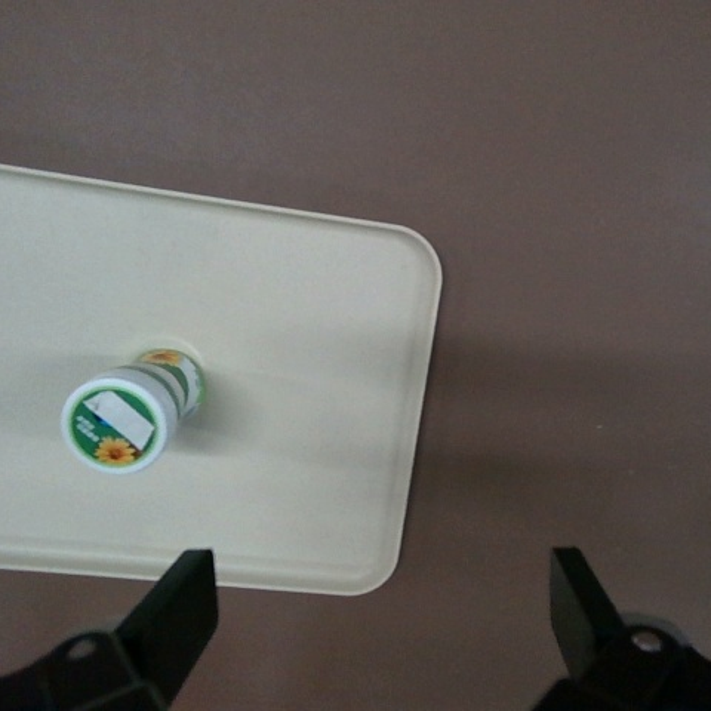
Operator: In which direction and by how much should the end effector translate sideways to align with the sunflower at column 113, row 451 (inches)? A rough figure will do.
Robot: left: 6 inches
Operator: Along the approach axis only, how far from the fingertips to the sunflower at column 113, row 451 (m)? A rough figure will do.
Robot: around 0.14 metres
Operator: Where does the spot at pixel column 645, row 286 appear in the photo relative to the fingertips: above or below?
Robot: above
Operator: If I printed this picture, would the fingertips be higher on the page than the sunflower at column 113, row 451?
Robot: no
